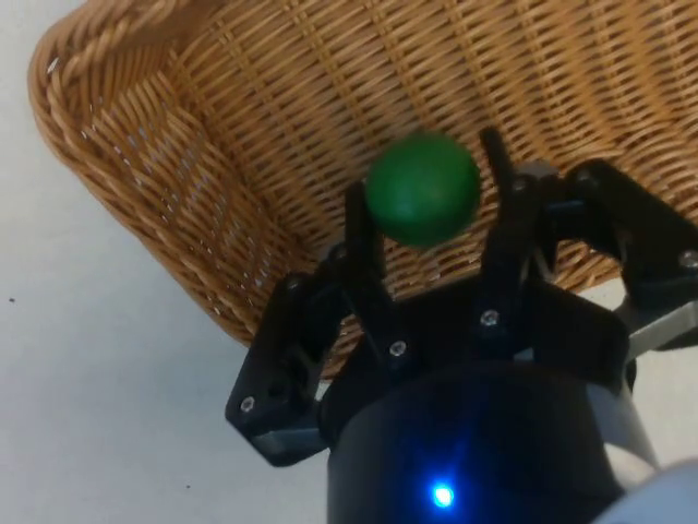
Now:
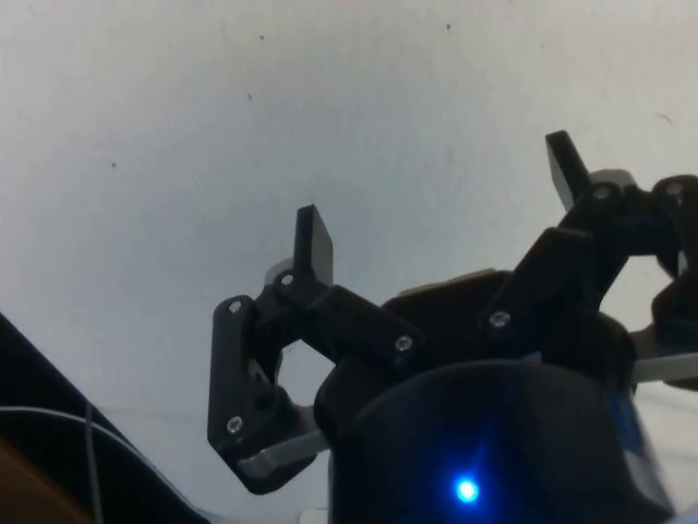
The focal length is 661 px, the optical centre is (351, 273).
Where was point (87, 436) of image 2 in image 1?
out of view
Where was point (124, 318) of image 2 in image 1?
out of view
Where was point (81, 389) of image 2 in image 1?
out of view
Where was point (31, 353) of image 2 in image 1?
out of view
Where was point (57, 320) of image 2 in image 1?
out of view
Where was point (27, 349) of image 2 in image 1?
out of view
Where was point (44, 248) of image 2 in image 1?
out of view
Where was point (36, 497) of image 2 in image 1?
out of view
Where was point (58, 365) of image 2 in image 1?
out of view
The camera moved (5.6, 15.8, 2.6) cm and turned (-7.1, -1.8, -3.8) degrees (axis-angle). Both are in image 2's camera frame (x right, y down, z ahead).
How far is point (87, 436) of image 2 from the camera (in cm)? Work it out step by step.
Match in image 1: out of view, so can't triangulate
Depth by eye ≈ 71.1 cm
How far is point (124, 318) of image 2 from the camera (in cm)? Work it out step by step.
Match in image 1: out of view, so can't triangulate
Depth by eye ≈ 57.4 cm
